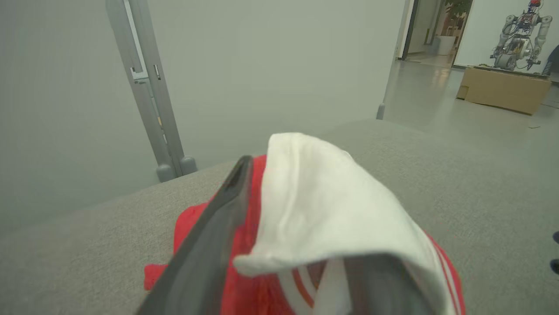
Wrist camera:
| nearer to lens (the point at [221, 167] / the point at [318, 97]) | the point at [221, 167] |
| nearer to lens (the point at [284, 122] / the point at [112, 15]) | the point at [112, 15] |
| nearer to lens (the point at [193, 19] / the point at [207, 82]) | the point at [193, 19] |
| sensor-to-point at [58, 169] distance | 18.4 inches |
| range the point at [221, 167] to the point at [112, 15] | 15.5 inches |
